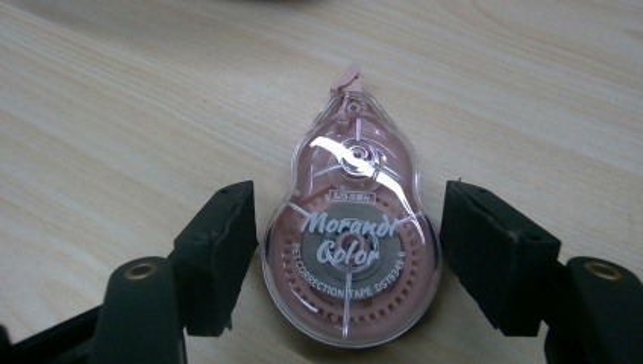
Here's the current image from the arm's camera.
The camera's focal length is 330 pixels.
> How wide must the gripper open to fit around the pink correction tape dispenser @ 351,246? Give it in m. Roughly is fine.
about 0.04m
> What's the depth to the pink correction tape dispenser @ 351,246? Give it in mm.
about 83mm
